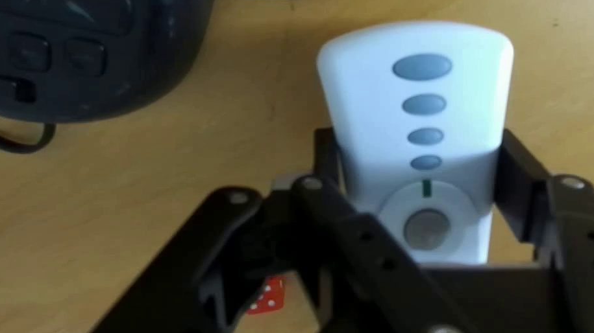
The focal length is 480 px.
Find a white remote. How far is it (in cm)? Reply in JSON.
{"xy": [413, 74], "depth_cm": 14.6}
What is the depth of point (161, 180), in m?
0.196
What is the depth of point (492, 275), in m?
0.093
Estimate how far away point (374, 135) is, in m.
0.152
